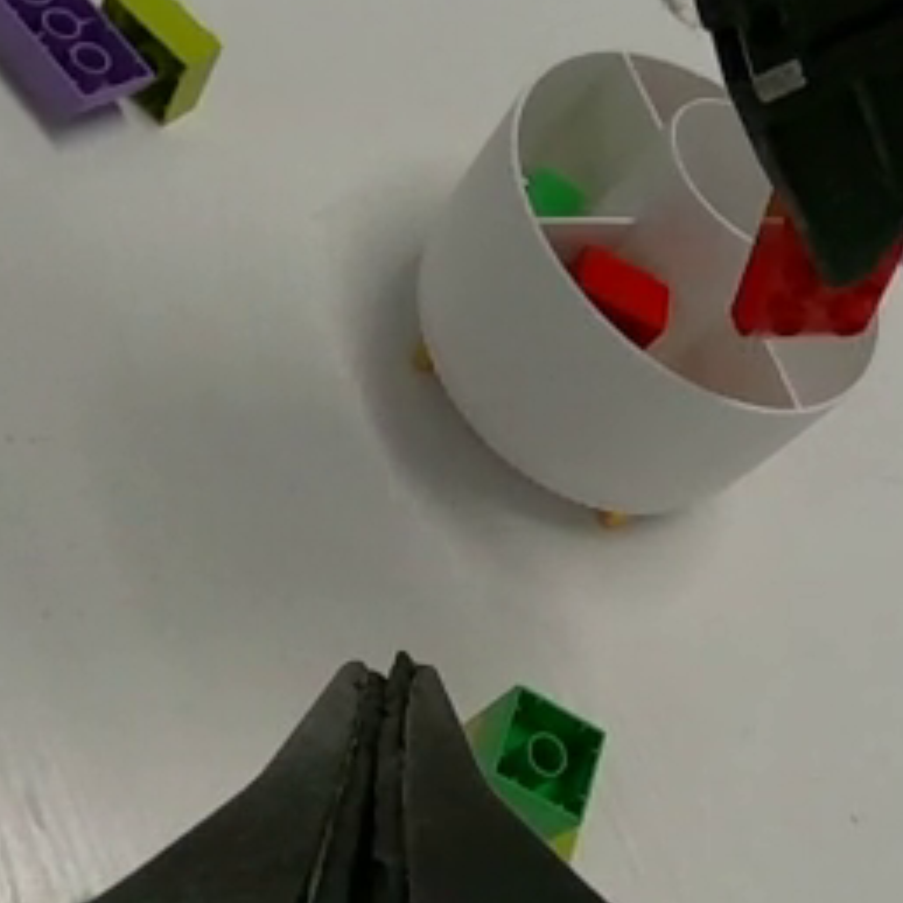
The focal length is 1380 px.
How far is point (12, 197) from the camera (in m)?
0.449
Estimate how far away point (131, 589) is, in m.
0.405
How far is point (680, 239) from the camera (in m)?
0.429
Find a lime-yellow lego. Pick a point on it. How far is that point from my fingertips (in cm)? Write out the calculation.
Where the fingertips would meet: at (387, 698), depth ≈ 14.9 cm
Lime-yellow lego: at (152, 19), depth ≈ 47.0 cm
Forward = object depth − fingertip depth = 47.0 − 14.9 = 32.1 cm
Right of the fingertips ≈ -9.5 cm
Down from the fingertips ≈ -19.8 cm
Total distance = √(forward² + right² + down²) = √(32.1² + (-9.5)² + (-19.8)²) = 38.9 cm
